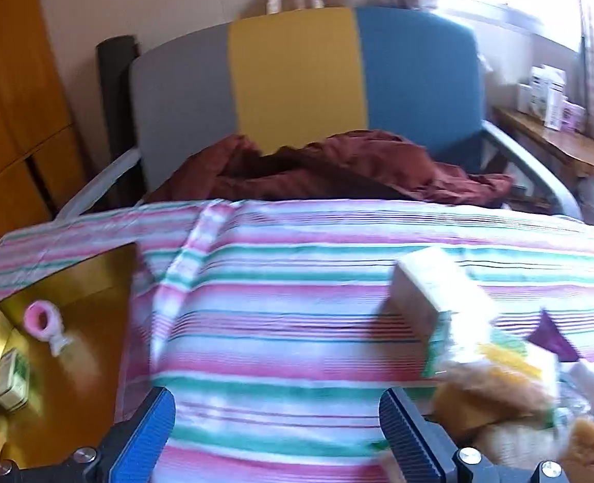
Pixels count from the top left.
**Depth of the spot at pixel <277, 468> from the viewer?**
172 millimeters

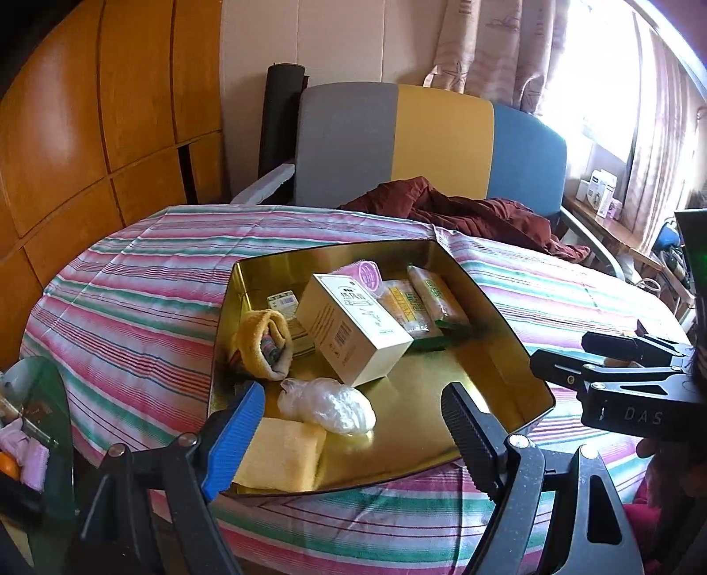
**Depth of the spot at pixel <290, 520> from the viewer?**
155 millimeters

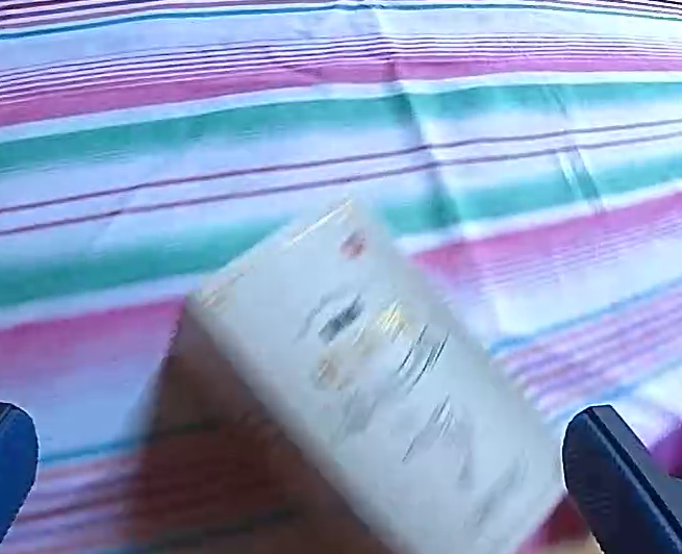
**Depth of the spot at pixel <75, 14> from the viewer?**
210 millimeters

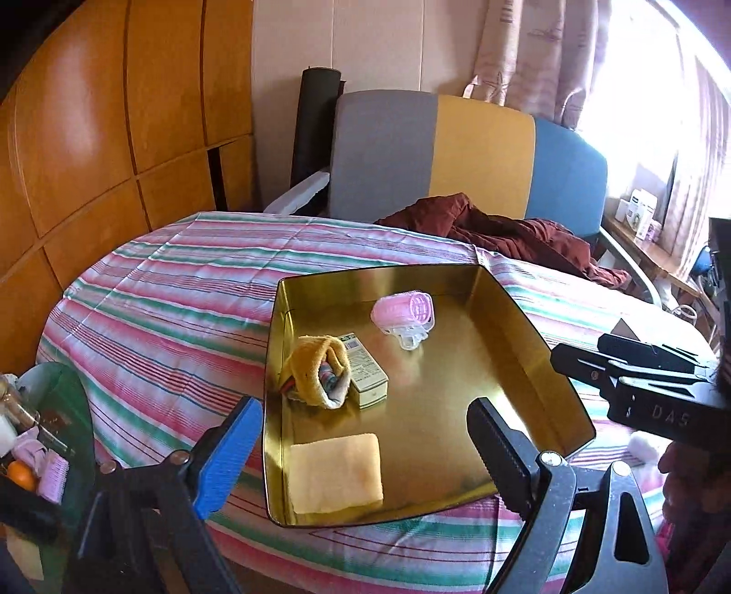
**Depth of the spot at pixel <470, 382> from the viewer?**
280 millimeters

